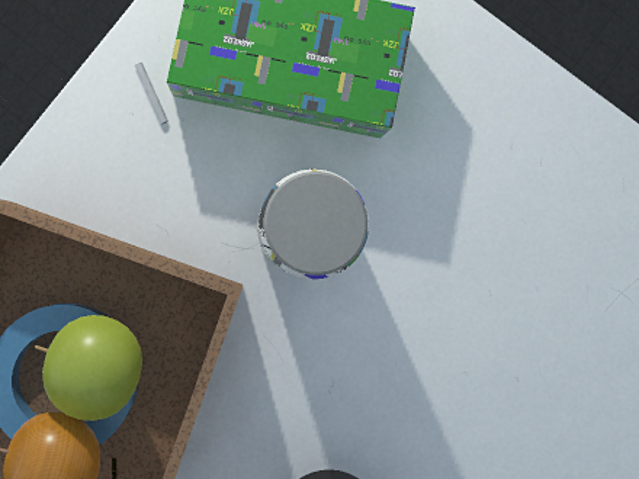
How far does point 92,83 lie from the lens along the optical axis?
74.5 cm

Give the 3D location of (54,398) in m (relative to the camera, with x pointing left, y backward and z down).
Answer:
(0.188, -0.655, 0.112)

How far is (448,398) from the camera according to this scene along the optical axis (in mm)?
764

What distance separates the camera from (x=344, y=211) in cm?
61.9

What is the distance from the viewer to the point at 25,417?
0.71 m

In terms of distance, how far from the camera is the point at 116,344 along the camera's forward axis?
2.152 ft

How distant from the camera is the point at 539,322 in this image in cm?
77.0

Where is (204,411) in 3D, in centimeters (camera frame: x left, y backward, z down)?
(9.3, -74.8, 13.7)

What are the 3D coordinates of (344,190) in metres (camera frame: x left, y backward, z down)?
(-0.017, -0.619, -0.033)

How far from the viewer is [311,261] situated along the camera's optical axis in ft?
2.02

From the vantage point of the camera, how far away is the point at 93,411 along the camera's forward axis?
0.65 metres

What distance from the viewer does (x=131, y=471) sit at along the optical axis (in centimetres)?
74.0
